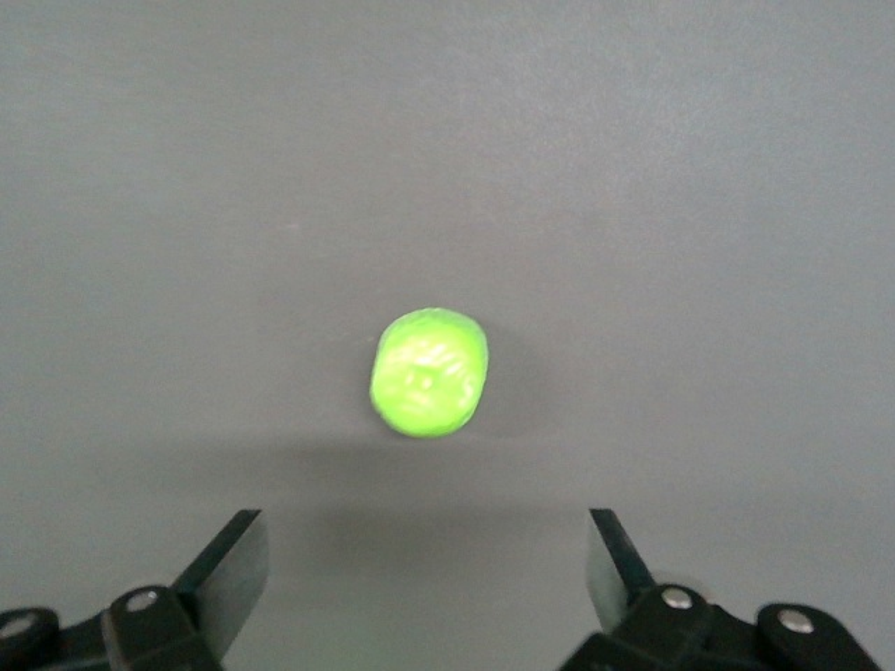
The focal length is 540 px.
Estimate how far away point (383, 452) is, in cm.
36.3
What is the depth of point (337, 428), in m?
0.361
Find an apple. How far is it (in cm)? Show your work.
Position in the image: (431, 372)
Endpoints: (374, 359), (484, 386)
Size in pixels = sqrt((484 - 374)^2 + (386 - 359)^2) = 113 px
True size ≈ 6.2 cm
Depth = focal length * true size / size in pixels = 540 * 6.2 / 113 = 29.6 cm
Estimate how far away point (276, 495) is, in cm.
36.7
